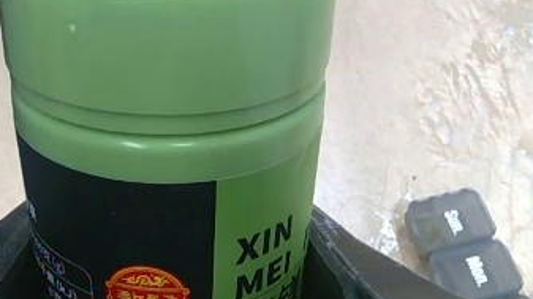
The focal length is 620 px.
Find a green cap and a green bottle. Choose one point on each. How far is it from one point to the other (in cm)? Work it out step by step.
Green cap: pixel (136, 16), depth: about 7.1 cm
Green bottle: pixel (168, 40), depth: about 7.2 cm
Offset in the image plane: about 0.4 cm
Depth offset = 7.2 - 7.1 = 0.1 cm
Total distance = sqrt(offset in the image plane^2 + depth offset^2) = sqrt(0.4^2 + 0.1^2) = 0.4 cm
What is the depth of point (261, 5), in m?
0.073
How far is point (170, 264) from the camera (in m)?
0.088
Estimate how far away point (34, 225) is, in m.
0.101
